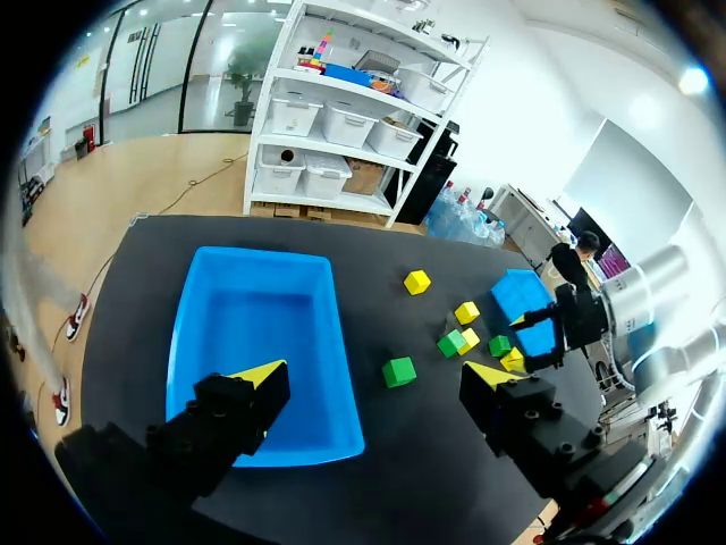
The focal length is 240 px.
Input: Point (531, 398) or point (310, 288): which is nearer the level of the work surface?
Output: Point (310, 288) is lower.
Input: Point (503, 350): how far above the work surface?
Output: It's 0.03 m up.
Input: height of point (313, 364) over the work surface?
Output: It's 0.00 m up.
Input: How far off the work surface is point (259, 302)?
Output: It's 0.00 m up.
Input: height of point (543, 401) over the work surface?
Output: It's 0.23 m up.
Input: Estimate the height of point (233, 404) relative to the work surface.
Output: It's 0.19 m up.
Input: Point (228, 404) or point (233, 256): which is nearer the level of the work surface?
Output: It's point (233, 256).
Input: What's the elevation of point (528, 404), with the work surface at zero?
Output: It's 0.23 m up.
